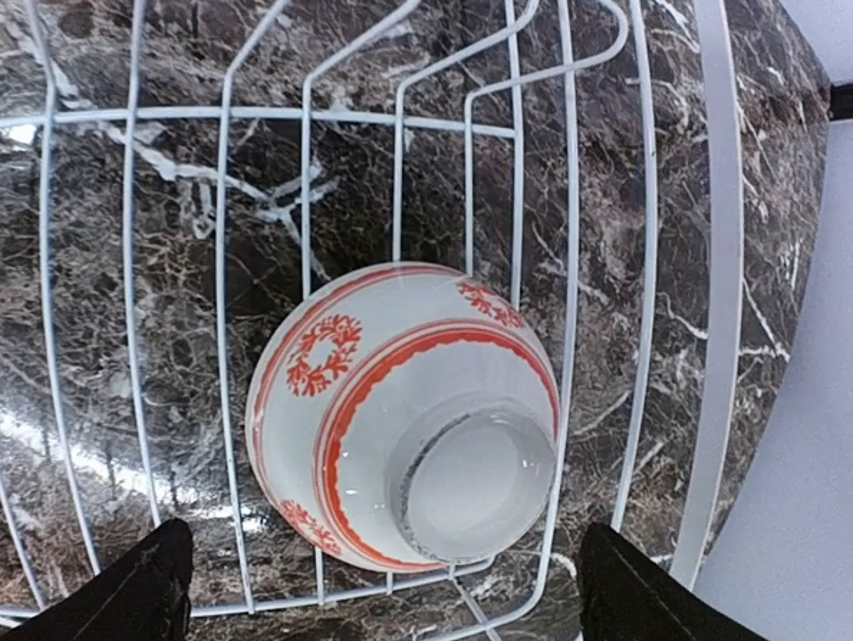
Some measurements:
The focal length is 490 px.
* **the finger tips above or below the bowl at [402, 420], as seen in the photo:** below
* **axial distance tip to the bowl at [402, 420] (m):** 0.036
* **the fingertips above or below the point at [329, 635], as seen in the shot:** above
